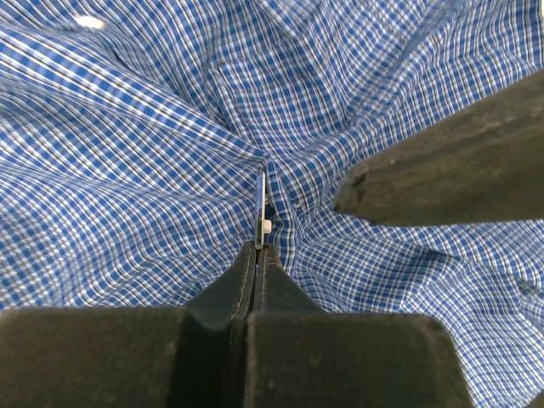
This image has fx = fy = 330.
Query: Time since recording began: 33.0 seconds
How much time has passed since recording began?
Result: 33.0 seconds
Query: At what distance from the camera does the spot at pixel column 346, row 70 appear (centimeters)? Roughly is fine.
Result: 20
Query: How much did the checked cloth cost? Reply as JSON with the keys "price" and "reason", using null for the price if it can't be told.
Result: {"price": null, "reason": "The photo does not show what the cloth cost."}
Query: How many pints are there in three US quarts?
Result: 6 pints
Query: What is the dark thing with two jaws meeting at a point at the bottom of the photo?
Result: A gripper
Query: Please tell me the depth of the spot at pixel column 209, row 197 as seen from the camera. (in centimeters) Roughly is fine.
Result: 21
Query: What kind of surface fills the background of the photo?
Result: Wrinkled blue and white checked fabric
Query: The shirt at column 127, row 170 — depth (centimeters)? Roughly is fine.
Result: 20
